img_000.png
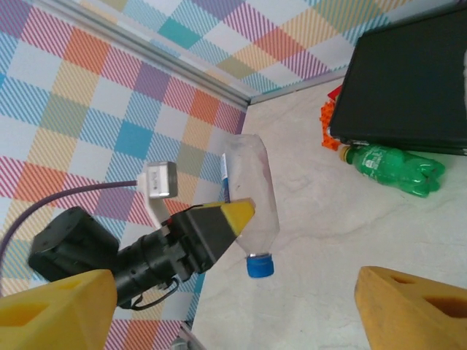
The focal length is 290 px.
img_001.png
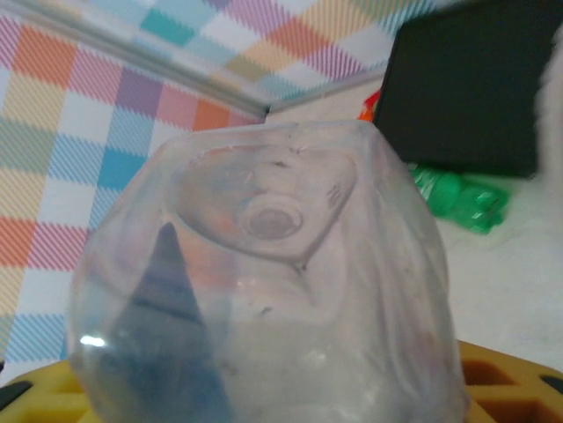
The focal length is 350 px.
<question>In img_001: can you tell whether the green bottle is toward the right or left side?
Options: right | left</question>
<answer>right</answer>
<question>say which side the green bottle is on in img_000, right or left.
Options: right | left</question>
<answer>right</answer>
